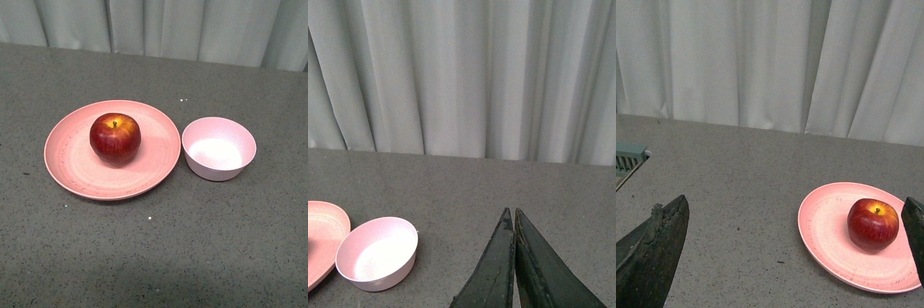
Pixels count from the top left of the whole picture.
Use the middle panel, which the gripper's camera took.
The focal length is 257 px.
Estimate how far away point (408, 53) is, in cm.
57.4
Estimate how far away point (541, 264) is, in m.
0.070
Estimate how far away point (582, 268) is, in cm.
40.4
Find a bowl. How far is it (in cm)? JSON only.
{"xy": [377, 252], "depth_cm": 42.2}
